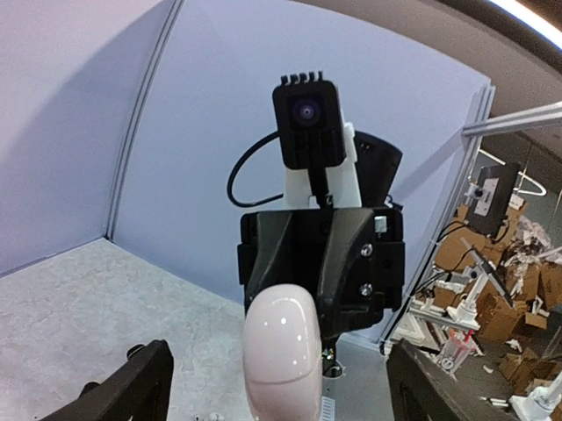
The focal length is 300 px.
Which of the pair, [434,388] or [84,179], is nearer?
[434,388]

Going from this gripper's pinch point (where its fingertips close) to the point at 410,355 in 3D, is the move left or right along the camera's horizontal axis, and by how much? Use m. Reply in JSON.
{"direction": "right", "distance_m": 0.042}

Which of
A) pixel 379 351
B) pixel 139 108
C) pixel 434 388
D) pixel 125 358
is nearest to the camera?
pixel 434 388

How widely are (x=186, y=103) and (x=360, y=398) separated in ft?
3.195

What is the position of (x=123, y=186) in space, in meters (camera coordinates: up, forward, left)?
(0.068, 0.959, 0.549)

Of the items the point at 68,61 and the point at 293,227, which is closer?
the point at 293,227

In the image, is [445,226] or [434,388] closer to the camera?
[434,388]

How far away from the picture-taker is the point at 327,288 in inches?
4.10

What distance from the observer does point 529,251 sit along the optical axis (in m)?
3.023

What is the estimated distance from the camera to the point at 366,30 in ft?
2.461

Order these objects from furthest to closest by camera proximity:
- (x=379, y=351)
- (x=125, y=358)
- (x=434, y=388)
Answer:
(x=379, y=351)
(x=125, y=358)
(x=434, y=388)

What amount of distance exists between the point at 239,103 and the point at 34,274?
2.479 feet

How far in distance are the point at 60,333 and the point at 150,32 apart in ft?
2.905

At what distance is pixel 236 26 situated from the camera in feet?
2.683

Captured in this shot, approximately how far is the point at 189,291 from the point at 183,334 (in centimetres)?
20.2

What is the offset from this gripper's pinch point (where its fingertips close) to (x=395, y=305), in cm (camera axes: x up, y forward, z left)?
(-0.9, 7.4, -7.1)

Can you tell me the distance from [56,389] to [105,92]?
2.491ft

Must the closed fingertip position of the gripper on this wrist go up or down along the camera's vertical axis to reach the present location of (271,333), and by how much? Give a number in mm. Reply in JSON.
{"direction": "up", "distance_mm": 19}

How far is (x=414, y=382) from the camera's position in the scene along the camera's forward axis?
0.076 metres

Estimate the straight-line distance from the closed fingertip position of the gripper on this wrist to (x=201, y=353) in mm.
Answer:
613

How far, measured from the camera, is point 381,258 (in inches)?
6.46

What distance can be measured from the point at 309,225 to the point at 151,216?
2.963 feet

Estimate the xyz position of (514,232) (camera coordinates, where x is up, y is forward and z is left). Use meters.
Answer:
(-0.357, 3.068, -3.076)

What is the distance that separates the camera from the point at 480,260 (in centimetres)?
70.6

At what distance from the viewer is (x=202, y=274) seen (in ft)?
3.089

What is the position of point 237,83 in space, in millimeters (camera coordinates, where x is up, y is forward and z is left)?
(367, 845, 125)

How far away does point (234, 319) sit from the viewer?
77.9 cm
